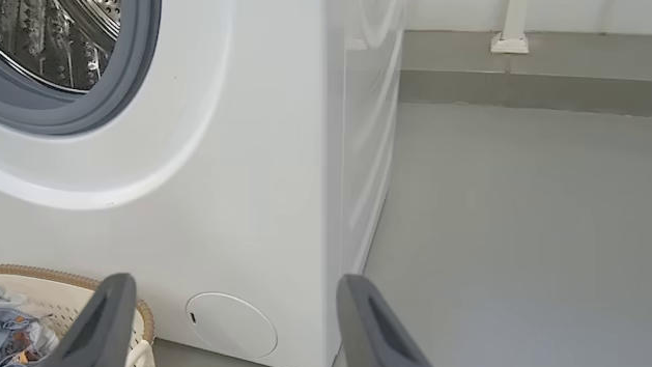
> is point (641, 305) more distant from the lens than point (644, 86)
no
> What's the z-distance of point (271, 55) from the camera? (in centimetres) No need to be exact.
35 centimetres
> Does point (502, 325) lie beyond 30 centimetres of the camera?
yes
